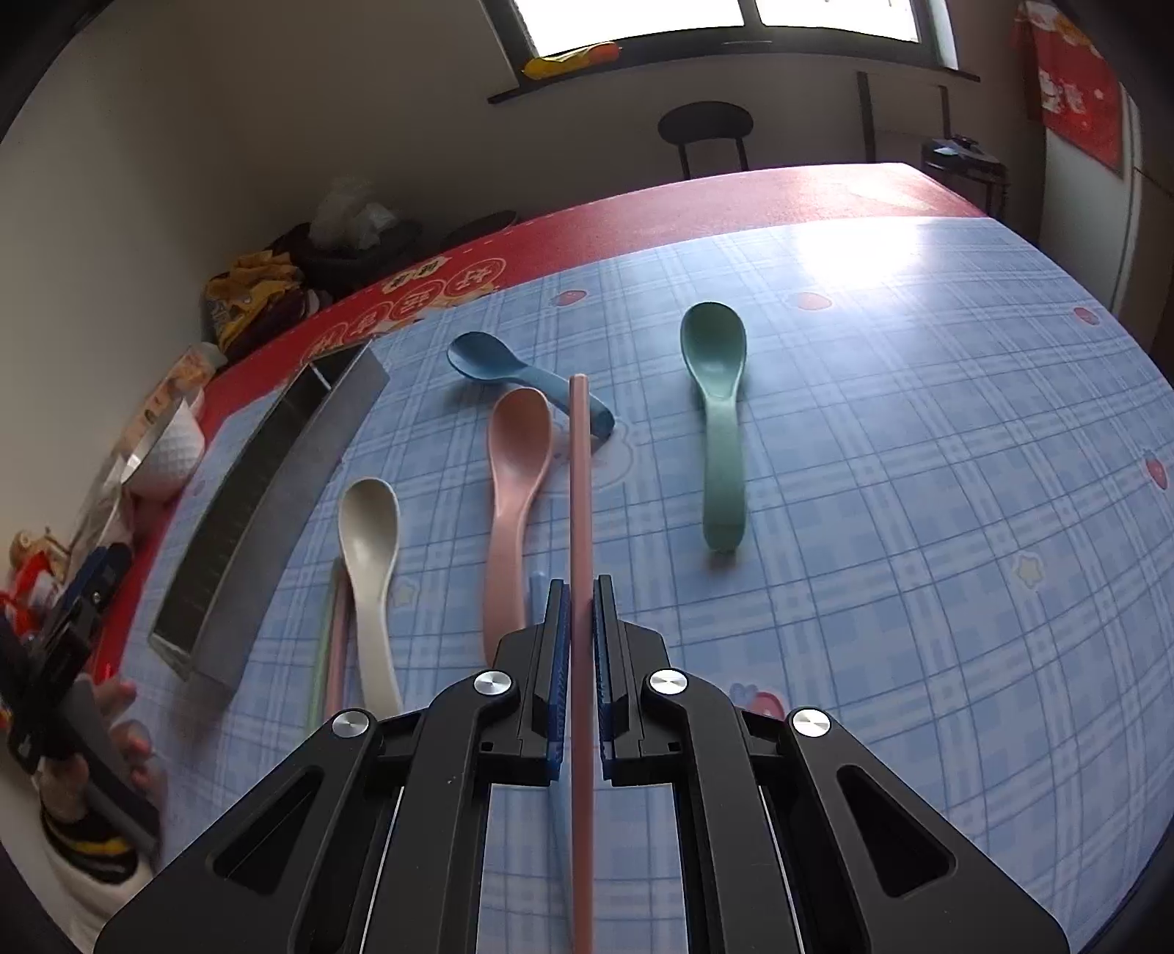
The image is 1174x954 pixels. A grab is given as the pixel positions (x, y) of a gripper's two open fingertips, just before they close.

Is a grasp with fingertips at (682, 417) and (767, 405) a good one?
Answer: Yes

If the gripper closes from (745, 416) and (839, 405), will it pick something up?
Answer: No

